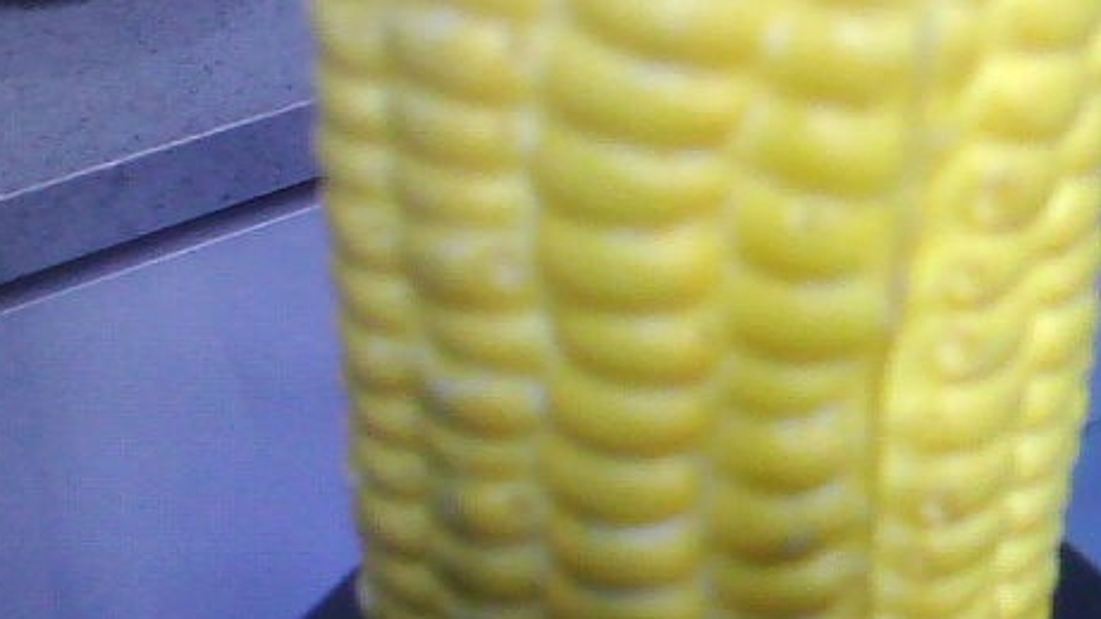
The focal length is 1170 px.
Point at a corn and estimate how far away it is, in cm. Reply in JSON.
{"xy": [727, 34], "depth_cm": 6.0}
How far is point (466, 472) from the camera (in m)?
0.073
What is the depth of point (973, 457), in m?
0.074
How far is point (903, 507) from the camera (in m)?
0.074
